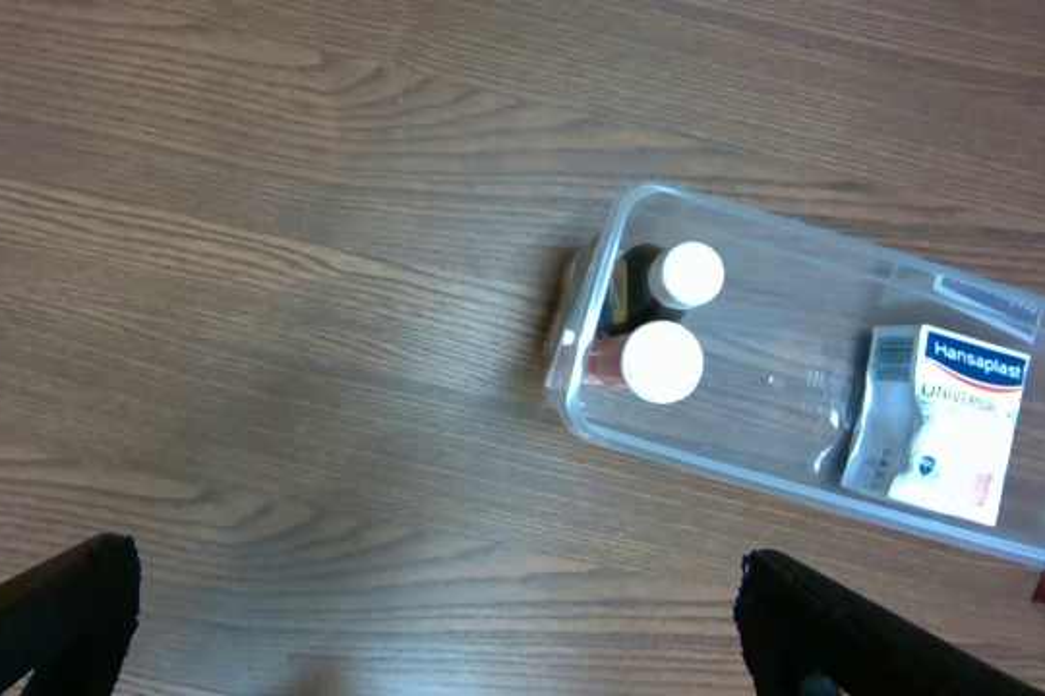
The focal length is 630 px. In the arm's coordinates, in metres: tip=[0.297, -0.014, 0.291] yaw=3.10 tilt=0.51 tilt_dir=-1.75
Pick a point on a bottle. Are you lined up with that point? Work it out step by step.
Bottle: pixel (662, 279)
Going straight down, the gripper lands at: (397, 426)
Gap right in the picture ≈ 0.119 m
Gap up in the picture ≈ 0.076 m
Picture right, in the arm's axes = (cos(yaw), sin(yaw)) = (cos(3.10), sin(3.10)) = (-0.999, 0.042)
Picture up, in the arm's axes = (-sin(yaw), cos(yaw)) = (-0.042, -0.999)
Move = gap right × picture right + gap up × picture up = 0.119 × (-0.999, 0.042) + 0.076 × (-0.042, -0.999) = (-0.122, -0.071) m
Target = tip + move = (0.297, -0.014) + (-0.122, -0.071) = (0.175, -0.085) m
Distance to move = √((-0.122)² + (-0.071)²) = 0.141 m
Lined up (within 0.02 m)? 0.141 ≥ 0.02, so no
